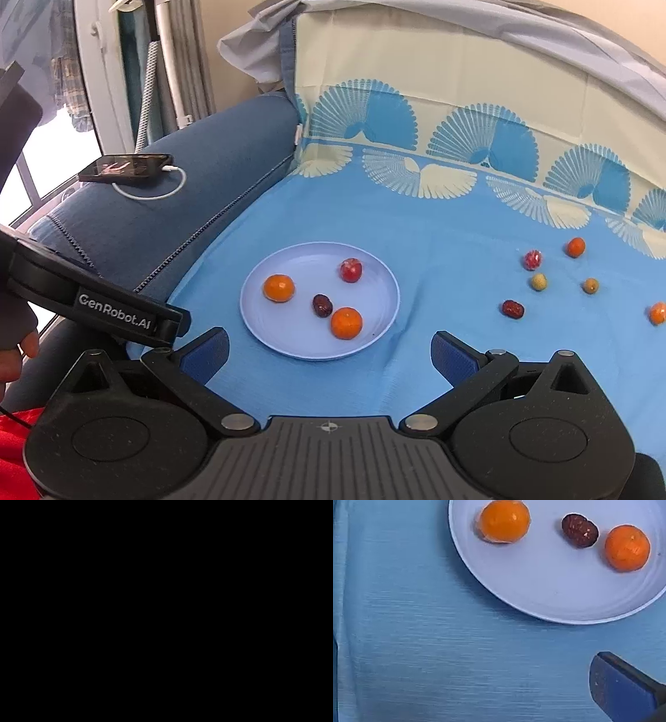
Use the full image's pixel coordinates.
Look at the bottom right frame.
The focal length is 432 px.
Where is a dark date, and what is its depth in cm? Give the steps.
Location: (579, 530)
Edges: (565, 516), (592, 544)
Span in pixels = √((592 - 565)² + (544 - 516)²) = 39 px
Actual span ≈ 3.2 cm
Depth = focal length · actual span / span in pixels = 432 · 3.2 / 39 = 35.4 cm
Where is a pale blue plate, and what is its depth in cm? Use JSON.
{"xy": [523, 593], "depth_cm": 31.9}
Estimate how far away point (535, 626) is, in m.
0.307
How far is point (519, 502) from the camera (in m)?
0.332
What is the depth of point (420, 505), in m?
0.370
